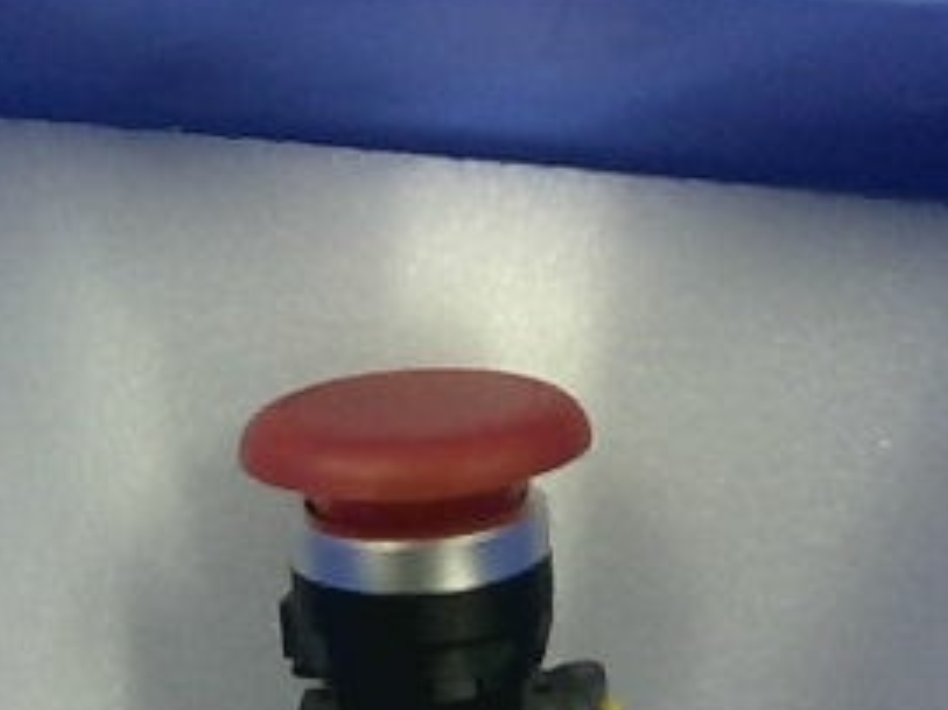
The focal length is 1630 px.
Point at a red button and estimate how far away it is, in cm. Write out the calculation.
Position in the image: (421, 452)
Edges: (243, 452), (578, 452)
Apparent size = 578 - 243 = 335 px
Real size ≈ 3.7 cm
Distance = focal length · real size / apparent size = 1630 · 3.7 / 335 = 18.0 cm
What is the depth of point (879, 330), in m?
0.202
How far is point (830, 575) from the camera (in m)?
0.206
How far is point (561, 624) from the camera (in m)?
0.207
